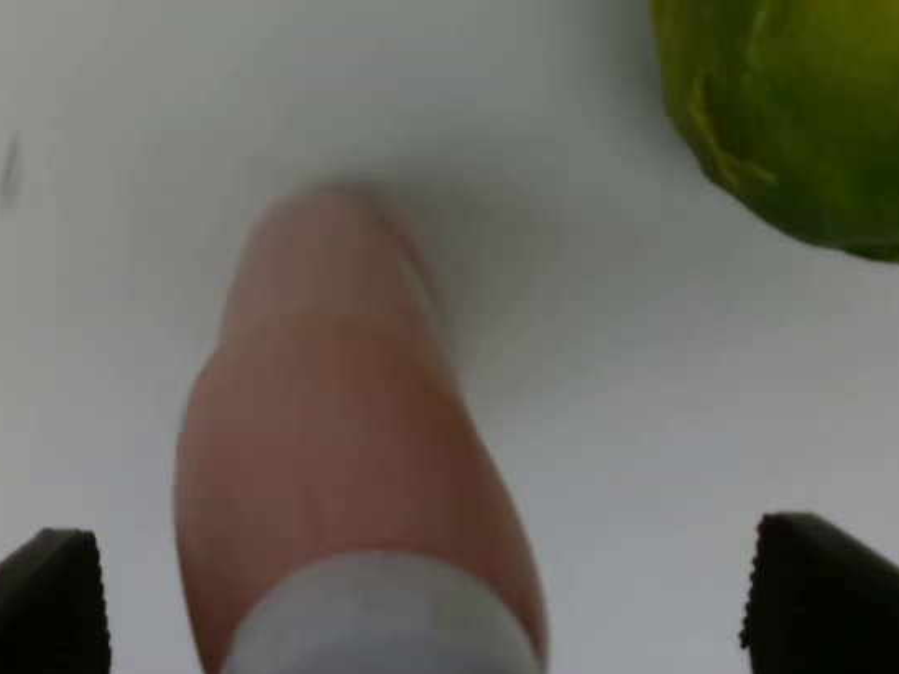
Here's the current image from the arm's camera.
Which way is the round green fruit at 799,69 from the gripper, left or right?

Right, that's it.

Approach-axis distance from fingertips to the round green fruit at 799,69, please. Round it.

2 centimeters or so.

